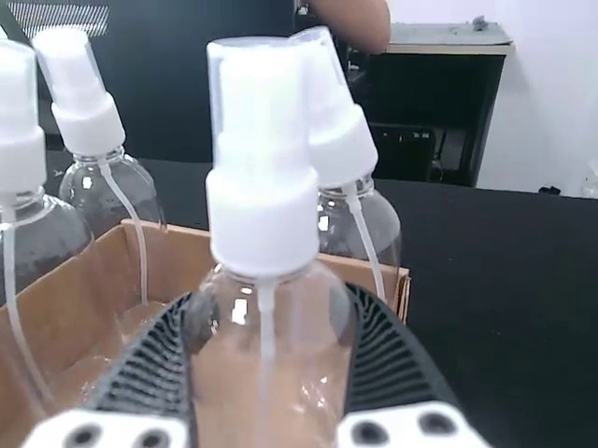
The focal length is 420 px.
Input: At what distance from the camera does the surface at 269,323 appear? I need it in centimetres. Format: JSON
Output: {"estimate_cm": 10.2}
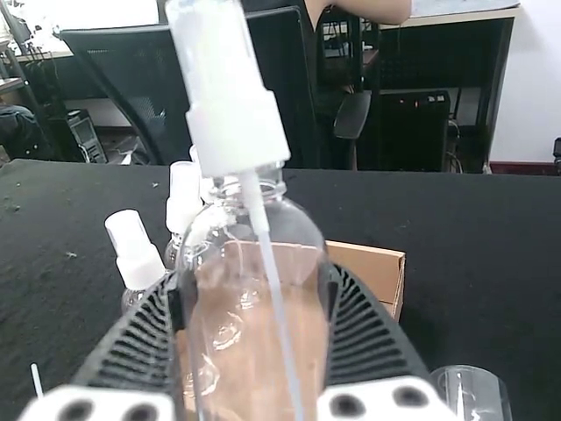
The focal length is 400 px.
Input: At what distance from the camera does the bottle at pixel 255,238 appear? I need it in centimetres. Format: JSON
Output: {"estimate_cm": 11.2}
